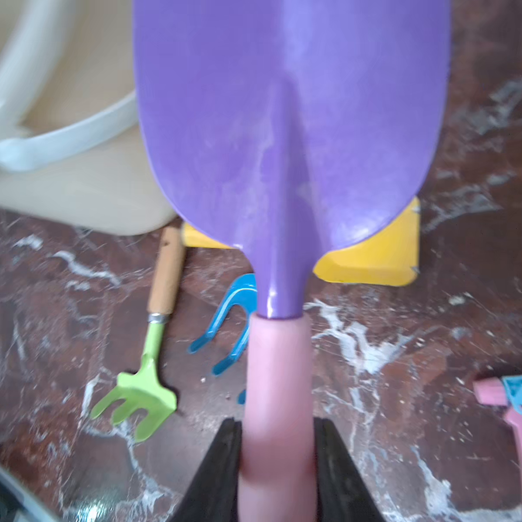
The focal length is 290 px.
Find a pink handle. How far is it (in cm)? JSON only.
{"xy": [277, 475], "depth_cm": 7.1}
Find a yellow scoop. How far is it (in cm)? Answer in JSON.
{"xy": [381, 262], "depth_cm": 22.4}
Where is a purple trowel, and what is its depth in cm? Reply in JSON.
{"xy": [291, 96], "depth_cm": 7.2}
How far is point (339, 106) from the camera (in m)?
0.074
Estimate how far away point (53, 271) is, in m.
0.363
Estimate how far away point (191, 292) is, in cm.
29.6
